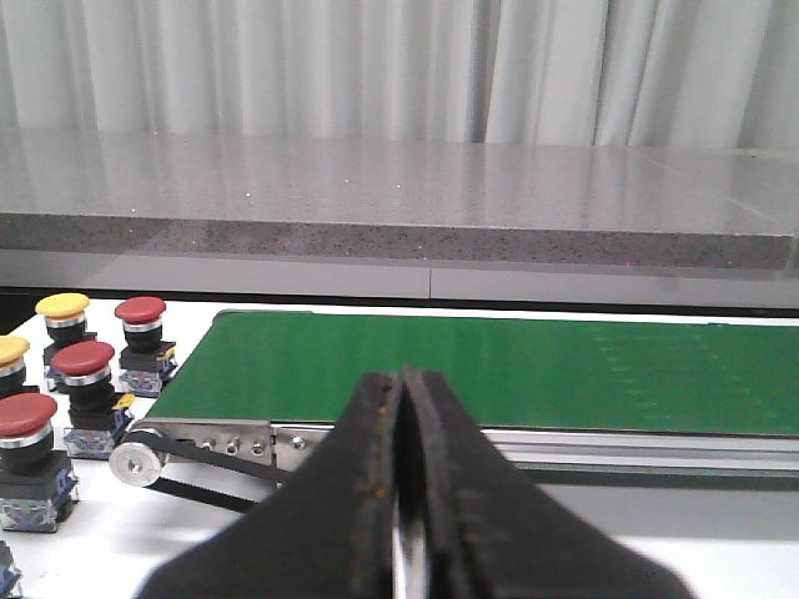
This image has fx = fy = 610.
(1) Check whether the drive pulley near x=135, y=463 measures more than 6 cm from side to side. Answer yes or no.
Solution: no
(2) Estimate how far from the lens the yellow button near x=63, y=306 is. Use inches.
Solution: 18.9 in
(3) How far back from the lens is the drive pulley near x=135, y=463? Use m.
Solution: 0.329 m
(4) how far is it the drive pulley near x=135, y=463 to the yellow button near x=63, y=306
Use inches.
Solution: 8.1 in
